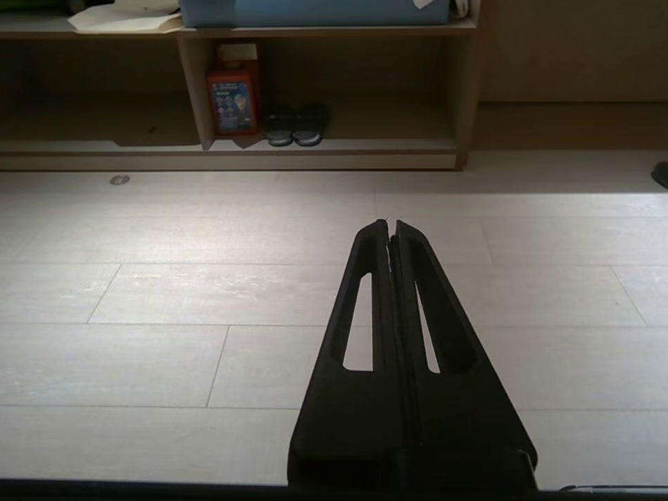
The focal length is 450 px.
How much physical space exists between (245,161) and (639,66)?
1.541 meters

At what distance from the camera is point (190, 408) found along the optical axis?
83.8 centimetres

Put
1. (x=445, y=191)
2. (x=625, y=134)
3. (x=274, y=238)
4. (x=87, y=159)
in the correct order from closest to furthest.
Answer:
(x=274, y=238), (x=445, y=191), (x=87, y=159), (x=625, y=134)

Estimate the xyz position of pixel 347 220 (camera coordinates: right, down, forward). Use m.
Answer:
(0.039, -0.085, 1.266)

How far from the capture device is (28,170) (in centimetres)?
151.7

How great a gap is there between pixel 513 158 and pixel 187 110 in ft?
3.795

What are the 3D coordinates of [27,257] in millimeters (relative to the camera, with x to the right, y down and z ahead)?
(-787, 19, 1183)

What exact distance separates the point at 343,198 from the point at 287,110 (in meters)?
0.438

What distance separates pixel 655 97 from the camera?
1767 millimetres

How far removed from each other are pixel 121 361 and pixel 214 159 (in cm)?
74.1

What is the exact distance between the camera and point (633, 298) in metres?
1.001

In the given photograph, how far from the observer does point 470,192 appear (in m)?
1.347

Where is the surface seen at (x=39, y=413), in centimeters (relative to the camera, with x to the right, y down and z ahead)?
(-54.2, 30.1, 84.2)

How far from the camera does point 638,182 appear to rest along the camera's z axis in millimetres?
1355

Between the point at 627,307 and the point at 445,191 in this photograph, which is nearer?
the point at 627,307

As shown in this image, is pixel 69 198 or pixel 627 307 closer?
pixel 627 307

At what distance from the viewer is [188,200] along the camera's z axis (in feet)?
4.459

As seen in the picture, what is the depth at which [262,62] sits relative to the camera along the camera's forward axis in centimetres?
172.6

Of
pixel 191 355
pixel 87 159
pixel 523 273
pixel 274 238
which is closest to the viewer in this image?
pixel 191 355

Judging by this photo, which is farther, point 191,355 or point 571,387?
point 191,355

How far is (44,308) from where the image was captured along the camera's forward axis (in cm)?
104.8

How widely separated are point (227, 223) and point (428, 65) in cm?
100.7

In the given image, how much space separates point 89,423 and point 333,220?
74.1 cm
